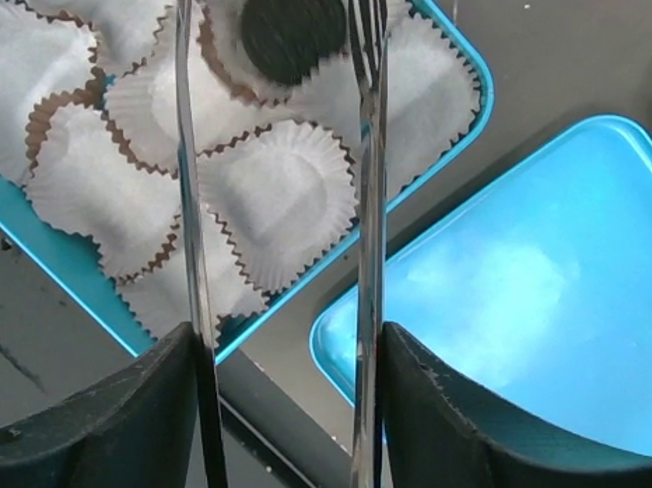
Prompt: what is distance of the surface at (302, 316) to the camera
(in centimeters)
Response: Roughly 28.3 cm

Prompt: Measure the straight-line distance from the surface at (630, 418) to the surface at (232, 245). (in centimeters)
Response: Roughly 22.0 cm

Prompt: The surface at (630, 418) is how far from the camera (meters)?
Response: Roughly 0.282 m

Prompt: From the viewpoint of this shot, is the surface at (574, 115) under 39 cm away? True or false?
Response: True

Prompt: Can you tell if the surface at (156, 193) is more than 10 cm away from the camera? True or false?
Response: True

